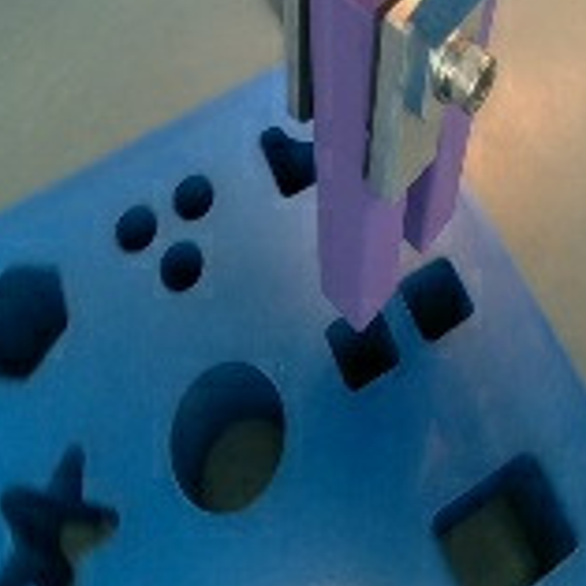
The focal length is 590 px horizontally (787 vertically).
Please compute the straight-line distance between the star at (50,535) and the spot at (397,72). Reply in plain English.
approx 21.1 centimeters
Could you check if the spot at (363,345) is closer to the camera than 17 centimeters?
no
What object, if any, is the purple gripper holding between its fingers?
The gripper is not holding any object.
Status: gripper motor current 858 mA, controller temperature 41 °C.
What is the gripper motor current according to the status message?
858 mA
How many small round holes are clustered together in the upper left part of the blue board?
Three small round holes
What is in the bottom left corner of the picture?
It is a star-shaped hole in the blue board.
